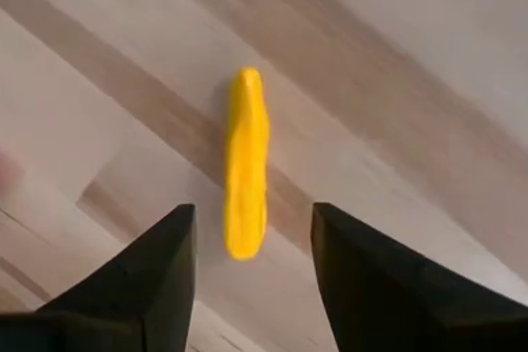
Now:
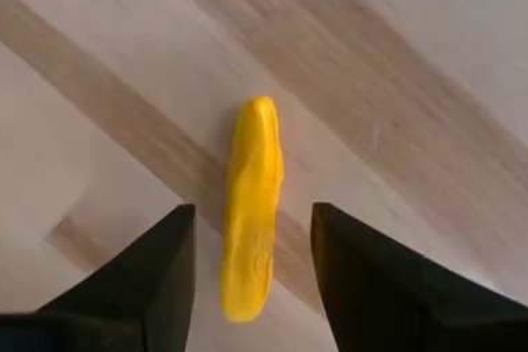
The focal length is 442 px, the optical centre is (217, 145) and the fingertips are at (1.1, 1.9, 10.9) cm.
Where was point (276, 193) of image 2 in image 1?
[265, 148]
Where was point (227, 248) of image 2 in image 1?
[227, 196]
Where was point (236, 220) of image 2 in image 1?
[232, 174]
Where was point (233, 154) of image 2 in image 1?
[227, 118]
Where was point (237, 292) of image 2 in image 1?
[237, 233]
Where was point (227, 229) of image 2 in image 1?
[226, 181]
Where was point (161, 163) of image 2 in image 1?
[170, 131]
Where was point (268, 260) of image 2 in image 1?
[261, 203]
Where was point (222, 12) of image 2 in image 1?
[213, 3]
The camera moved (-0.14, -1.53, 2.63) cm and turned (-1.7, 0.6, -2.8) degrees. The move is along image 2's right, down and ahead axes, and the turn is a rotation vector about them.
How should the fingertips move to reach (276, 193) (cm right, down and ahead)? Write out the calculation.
Same point in image 1: (265, 148)
Lens distortion: small
Without the rotation = (265, 148) rotated by (1.7, -0.6, 2.8) degrees = (260, 137)
Shift in y = 137 - 193 = -56 px
Pixels from centre = 137 - 145 = -8 px
Depth = (focal length · move down - pixels from centre · move ahead) / shift = (442 · (-1.53) - (-8) · 2.63) / (-56) = (-676.26 - (-21.04)) / (-56) = -655.22 / (-56) = 11.7 cm
Right of the camera = (x - centre x) · depth / focal length = (276 - 217) · 11.7 / 442 = 1.6 cm
Down from the camera = (y - centre y) · depth / focal length = (193 - 145) · 11.7 / 442 = 1.3 cm
From the fingertips = (right, down, depth) - fingertips = (1.6, 1.3, 11.7) - (1.1, 1.9, 10.9) = (0.5, -0.6, 0.8) cm
Would closing now pinch that exact spot? maybe
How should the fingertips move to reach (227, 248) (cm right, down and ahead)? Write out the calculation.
Same point in image 1: (227, 196)
Lens distortion: small
Without the rotation = (227, 196) rotated by (1.7, -0.6, 2.8) degrees = (220, 183)
Shift in y = 183 - 248 = -65 px
Pixels from centre = 183 - 145 = 38 px
Depth = (focal length · move down - pixels from centre · move ahead) / shift = (442 · (-1.53) - 38 · 2.63) / (-65) = (-676.26 - 99.94) / (-65) = -776.2 / (-65) = 11.9 cm
Right of the camera = (x - centre x) · depth / focal length = (227 - 217) · 11.9 / 442 = 0.3 cm
Down from the camera = (y - centre y) · depth / focal length = (248 - 145) · 11.9 / 442 = 2.8 cm
From the fingertips = (right, down, depth) - fingertips = (0.3, 2.8, 11.9) - (1.1, 1.9, 10.9) = (-0.8, 0.9, 1.0) cm
Would closing now pinch that exact spot? maybe
